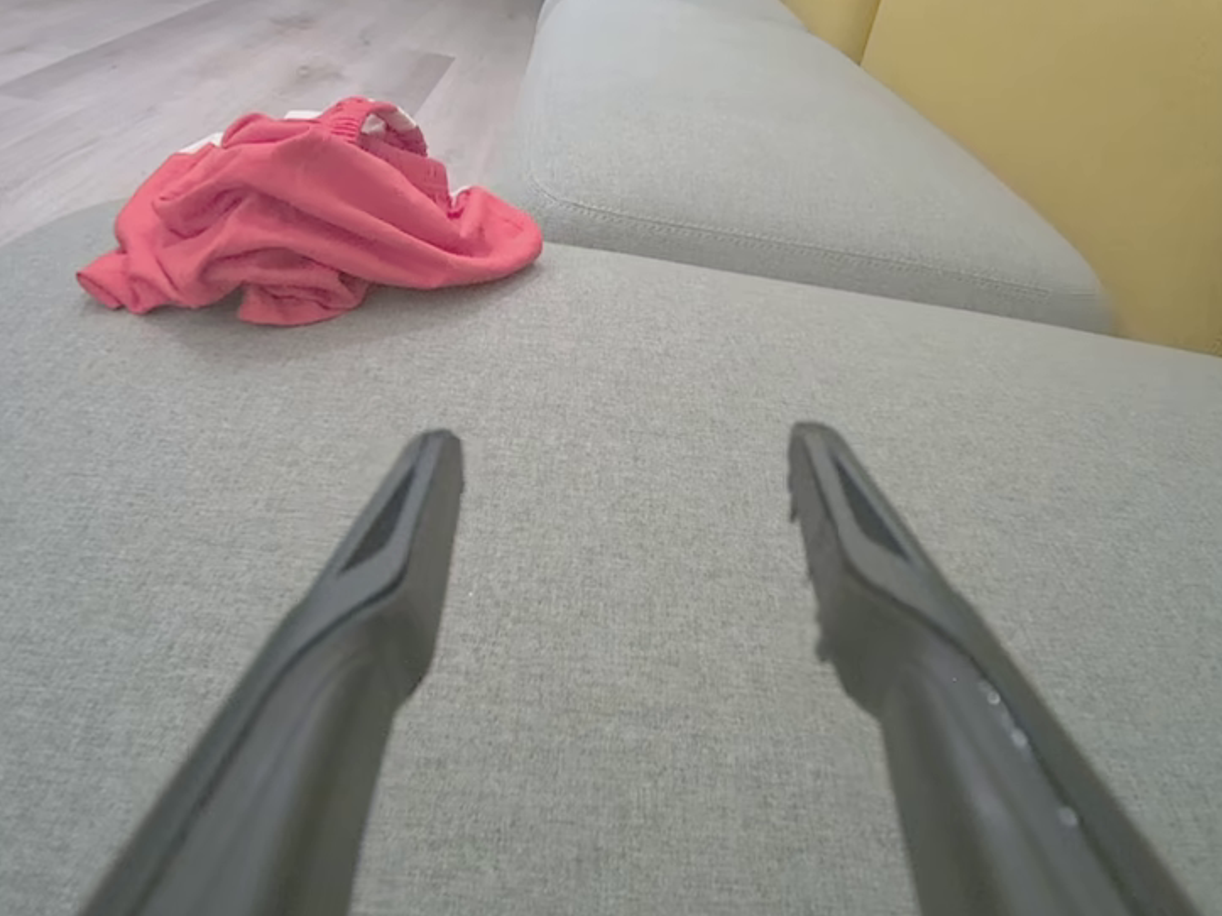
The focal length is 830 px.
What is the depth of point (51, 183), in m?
1.22
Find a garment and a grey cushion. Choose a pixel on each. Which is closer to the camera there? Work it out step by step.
Garment: pixel (294, 212), depth ≈ 33.5 cm
Grey cushion: pixel (709, 147), depth ≈ 73.4 cm
Depths: 33.5 < 73.4
Answer: garment
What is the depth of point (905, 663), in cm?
7.4
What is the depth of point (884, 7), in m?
1.52
